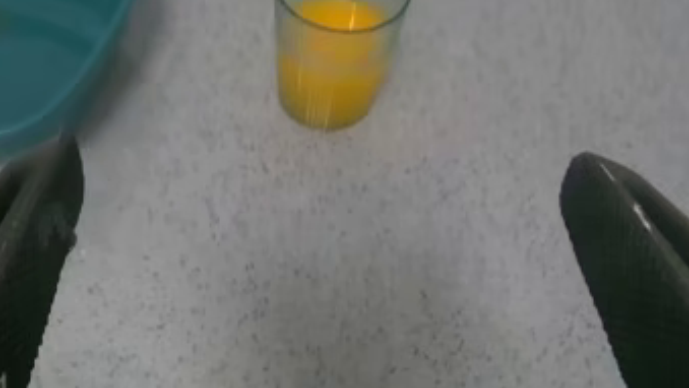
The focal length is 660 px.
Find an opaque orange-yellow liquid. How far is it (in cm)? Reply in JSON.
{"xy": [332, 59], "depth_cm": 40.6}
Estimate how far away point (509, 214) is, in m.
0.45
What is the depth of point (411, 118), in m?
0.48
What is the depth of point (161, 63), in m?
0.51
